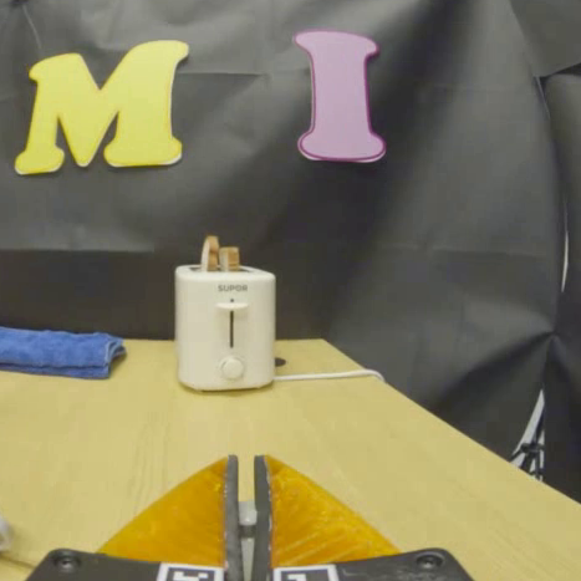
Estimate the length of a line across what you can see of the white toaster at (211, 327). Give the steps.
Actual size ~ 12.9 cm
Endpoints: (176, 327), (274, 327)
Apparent size = 274 - 176 = 98 px
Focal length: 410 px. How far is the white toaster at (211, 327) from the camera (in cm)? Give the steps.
Depth = focal length * actual size / apparent size = 410 * 12.9 / 98 = 54.0 cm
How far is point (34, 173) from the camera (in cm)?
71.4
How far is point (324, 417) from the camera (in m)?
0.444
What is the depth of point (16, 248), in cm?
72.9
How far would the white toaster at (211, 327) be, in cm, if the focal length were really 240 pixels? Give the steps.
Depth = focal length * actual size / apparent size = 240 * 12.9 / 98 = 31.6 cm
